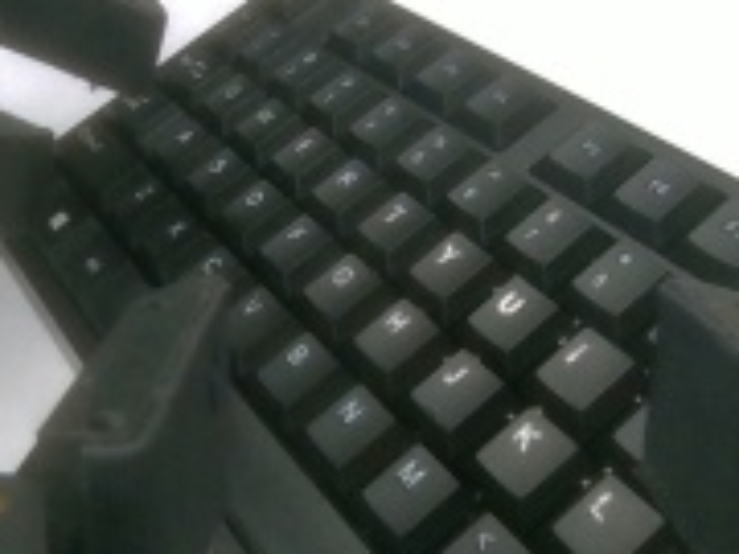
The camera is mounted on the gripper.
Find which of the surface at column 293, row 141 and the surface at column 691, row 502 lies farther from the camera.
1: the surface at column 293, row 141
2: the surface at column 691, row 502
1: the surface at column 293, row 141

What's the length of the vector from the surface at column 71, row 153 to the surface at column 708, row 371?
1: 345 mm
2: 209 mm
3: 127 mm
2: 209 mm

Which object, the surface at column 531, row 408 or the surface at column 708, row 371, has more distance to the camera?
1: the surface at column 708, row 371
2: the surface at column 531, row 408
2: the surface at column 531, row 408

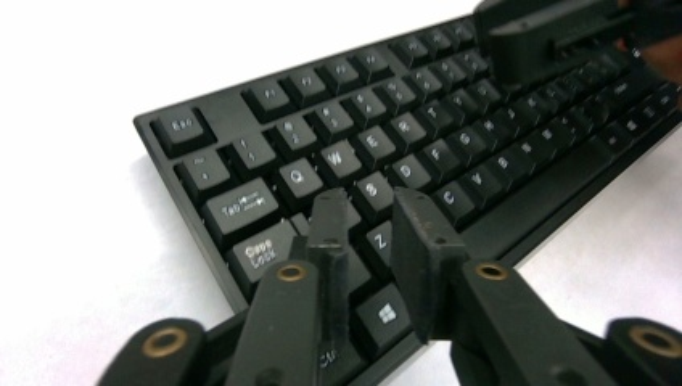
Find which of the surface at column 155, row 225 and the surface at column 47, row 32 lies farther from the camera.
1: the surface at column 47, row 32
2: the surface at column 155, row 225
1: the surface at column 47, row 32

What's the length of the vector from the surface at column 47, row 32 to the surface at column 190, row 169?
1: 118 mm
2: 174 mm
1: 118 mm

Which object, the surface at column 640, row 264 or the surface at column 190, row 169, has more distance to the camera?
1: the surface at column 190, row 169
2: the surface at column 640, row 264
2: the surface at column 640, row 264

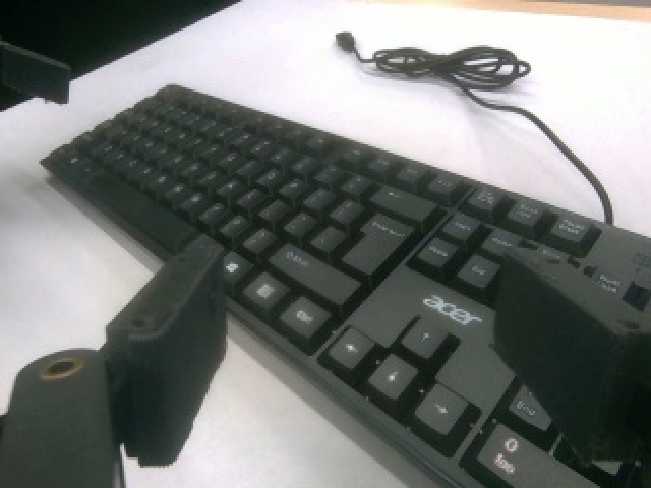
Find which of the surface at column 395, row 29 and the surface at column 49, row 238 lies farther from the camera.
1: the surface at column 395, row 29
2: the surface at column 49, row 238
1: the surface at column 395, row 29

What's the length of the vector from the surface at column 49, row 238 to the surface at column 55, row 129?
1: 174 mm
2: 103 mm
1: 174 mm

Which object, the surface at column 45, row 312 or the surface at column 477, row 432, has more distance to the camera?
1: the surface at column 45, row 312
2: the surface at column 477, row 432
1: the surface at column 45, row 312

